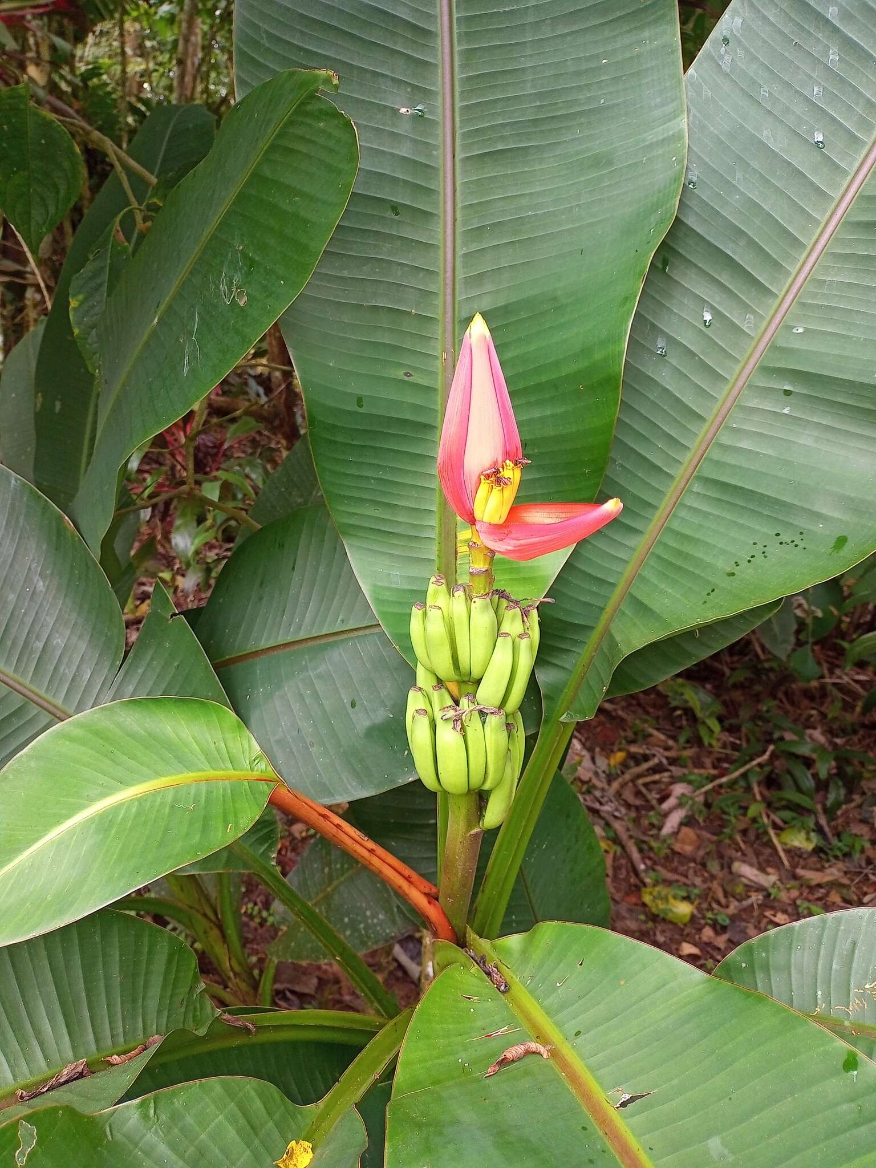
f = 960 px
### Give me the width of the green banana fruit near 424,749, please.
A gripper closing on the green banana fruit near 424,749 needs an opening of about 0.017 metres.

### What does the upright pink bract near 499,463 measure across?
The breadth of the upright pink bract near 499,463 is about 0.055 metres.

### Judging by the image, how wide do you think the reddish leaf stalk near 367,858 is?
A gripper closing on the reddish leaf stalk near 367,858 needs an opening of about 0.018 metres.

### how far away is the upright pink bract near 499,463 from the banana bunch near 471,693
The distance of the banana bunch near 471,693 from the upright pink bract near 499,463 is about 0.188 metres.

